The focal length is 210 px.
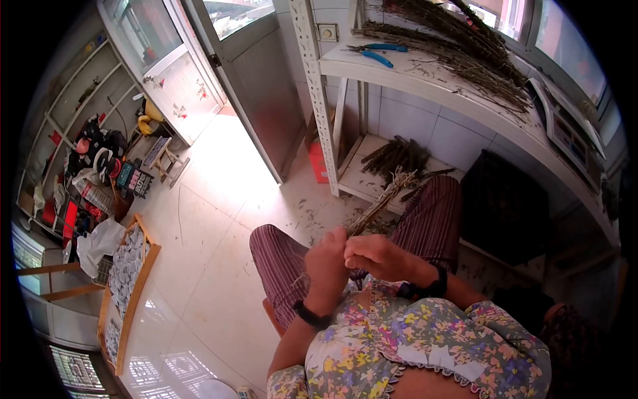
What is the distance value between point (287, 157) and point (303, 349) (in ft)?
3.86

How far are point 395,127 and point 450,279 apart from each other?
97.1cm

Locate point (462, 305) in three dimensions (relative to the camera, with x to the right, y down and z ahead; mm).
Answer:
(256, 175, 285)

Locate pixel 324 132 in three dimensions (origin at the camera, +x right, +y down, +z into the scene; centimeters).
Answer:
(0.1, -29.3, 72.5)

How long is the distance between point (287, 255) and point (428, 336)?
44.1 centimetres

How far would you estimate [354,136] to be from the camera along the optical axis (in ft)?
3.94

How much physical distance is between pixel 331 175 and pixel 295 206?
349 millimetres

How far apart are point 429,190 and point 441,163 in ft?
2.35

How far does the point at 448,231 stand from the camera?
44.0cm

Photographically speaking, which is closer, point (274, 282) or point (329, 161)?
point (274, 282)

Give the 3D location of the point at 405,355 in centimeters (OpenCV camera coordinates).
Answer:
(9.4, 16.7, 17.9)

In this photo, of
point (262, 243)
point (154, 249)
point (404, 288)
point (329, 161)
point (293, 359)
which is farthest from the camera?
point (154, 249)

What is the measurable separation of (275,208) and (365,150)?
2.111ft

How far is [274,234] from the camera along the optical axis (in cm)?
62.7

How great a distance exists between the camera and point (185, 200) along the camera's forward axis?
1409 millimetres

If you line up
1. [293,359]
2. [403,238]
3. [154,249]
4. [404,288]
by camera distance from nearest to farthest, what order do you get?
1. [293,359]
2. [404,288]
3. [403,238]
4. [154,249]

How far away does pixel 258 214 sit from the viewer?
4.085 feet

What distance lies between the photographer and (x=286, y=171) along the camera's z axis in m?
1.30

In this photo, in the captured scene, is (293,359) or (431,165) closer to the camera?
(293,359)

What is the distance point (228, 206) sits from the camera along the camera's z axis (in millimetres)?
1297

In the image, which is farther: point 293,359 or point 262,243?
point 262,243

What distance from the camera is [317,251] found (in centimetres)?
34.3

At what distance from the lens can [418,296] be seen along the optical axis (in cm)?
32.6
